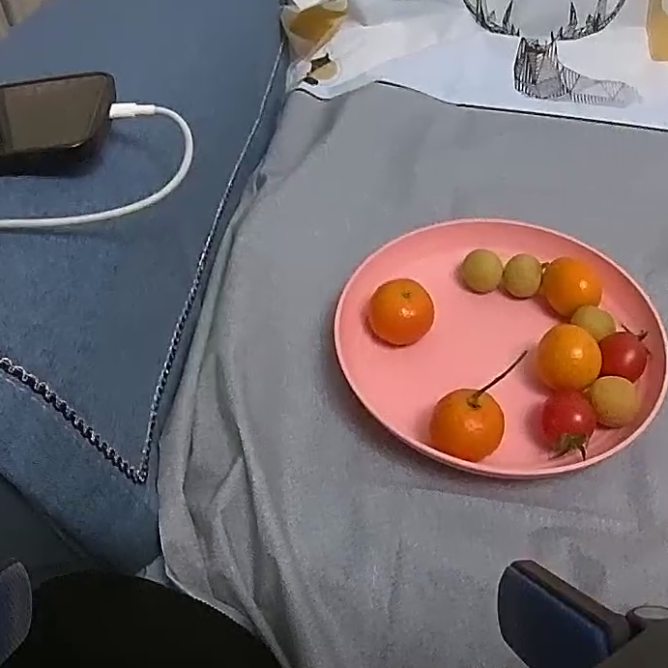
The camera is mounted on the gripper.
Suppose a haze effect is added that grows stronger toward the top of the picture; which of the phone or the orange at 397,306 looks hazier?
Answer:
The phone.
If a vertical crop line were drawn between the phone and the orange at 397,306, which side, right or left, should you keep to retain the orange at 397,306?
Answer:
Right.
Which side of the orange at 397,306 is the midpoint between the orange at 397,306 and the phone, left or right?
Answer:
Left.
